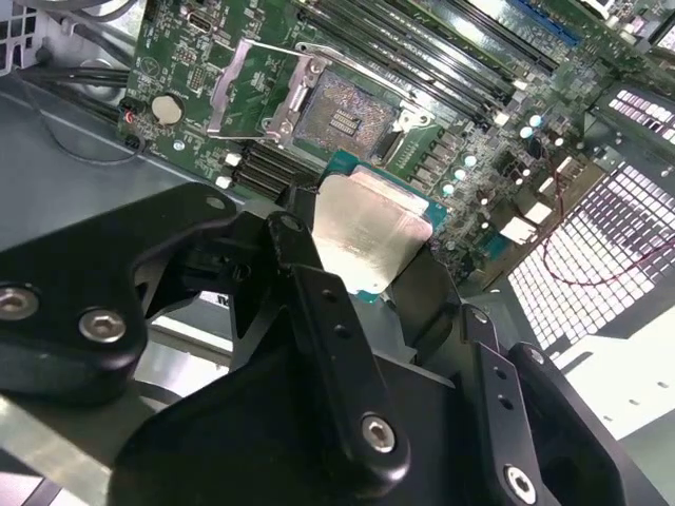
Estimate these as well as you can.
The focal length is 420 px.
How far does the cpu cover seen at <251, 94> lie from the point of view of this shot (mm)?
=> 285
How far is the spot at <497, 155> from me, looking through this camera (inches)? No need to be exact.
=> 12
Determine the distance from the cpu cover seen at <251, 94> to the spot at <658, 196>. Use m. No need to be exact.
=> 0.26
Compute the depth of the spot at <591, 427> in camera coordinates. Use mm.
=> 91
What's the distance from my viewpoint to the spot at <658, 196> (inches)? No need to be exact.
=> 9
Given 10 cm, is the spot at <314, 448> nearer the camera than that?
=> yes
